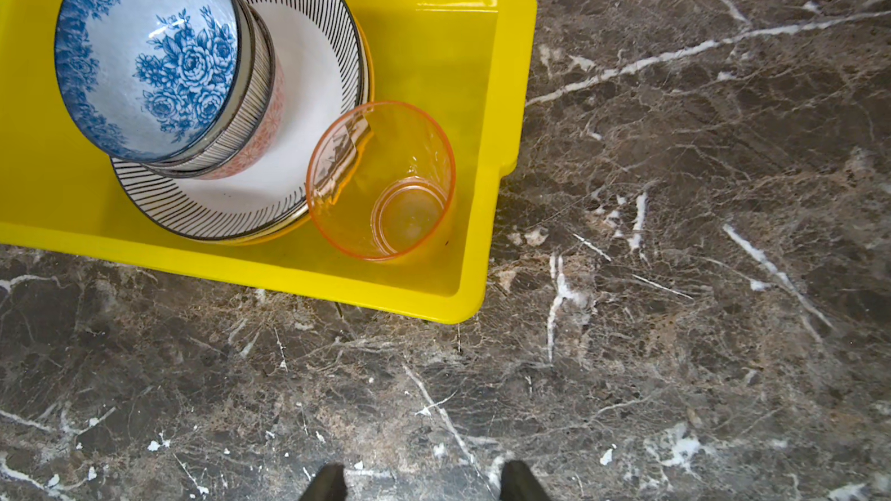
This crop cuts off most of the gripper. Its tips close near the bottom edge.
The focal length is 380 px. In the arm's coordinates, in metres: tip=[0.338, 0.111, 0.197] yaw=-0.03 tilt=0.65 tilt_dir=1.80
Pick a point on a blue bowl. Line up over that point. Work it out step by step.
Blue bowl: at (155, 37)
Where the gripper would land: (468, 384)
Gap right in the image ~ -0.194 m
Gap up in the image ~ 0.214 m
Image right, in the arm's axes = (cos(yaw), sin(yaw)) = (cos(-0.03), sin(-0.03)) = (1.000, -0.030)
Image up, in the arm's axes = (-sin(yaw), cos(yaw)) = (0.030, 1.000)
Move = gap right * image right + gap up * image up = -0.194 * (1.000, -0.030) + 0.214 * (0.030, 1.000) = (-0.188, 0.220) m
Target = tip + move = (0.338, 0.111) + (-0.188, 0.220) = (0.150, 0.331) m
Distance to move = sqrt((-0.188)**2 + 0.220**2) = 0.289 m
Lined up before the move (within 0.02 m)? 0.289 >= 0.02, so no
